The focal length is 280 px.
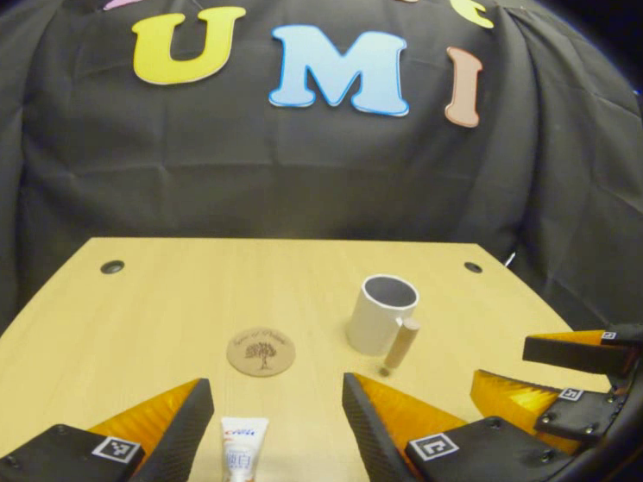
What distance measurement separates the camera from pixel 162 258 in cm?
56.2

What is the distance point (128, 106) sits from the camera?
2.004ft

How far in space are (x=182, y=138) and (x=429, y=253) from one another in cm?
83.9

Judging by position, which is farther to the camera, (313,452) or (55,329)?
(55,329)

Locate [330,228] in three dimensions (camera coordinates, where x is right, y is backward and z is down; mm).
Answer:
(30, -916, -46)

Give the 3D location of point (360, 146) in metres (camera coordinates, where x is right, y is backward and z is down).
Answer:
(0.129, -0.813, -0.335)

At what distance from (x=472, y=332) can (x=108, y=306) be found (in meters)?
0.686

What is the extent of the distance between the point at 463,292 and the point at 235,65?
0.934 m

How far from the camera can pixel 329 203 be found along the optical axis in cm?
87.9

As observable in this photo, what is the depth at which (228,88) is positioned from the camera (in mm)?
669

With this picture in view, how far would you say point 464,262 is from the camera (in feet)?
2.510

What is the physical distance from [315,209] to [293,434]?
2.412ft

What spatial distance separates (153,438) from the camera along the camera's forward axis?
60mm

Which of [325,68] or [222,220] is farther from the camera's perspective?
[222,220]

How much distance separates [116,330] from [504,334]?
0.720 meters

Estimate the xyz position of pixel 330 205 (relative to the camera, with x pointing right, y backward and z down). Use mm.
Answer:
(32, -883, -129)

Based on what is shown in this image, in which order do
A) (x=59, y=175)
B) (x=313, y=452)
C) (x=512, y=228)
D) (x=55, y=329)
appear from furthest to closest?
1. (x=512, y=228)
2. (x=59, y=175)
3. (x=55, y=329)
4. (x=313, y=452)

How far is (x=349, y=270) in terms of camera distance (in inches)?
24.92

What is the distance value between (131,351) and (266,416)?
0.222 metres

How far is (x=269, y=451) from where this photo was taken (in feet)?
0.702

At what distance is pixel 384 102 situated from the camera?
747mm

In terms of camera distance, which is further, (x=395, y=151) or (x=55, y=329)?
(x=395, y=151)

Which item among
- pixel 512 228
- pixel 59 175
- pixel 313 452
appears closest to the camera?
pixel 313 452
